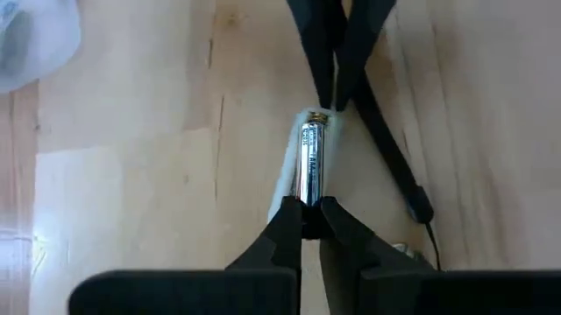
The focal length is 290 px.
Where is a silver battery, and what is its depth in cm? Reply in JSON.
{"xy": [307, 184], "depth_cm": 10.8}
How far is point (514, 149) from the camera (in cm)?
13.4
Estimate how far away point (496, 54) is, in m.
0.142
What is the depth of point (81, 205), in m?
0.139
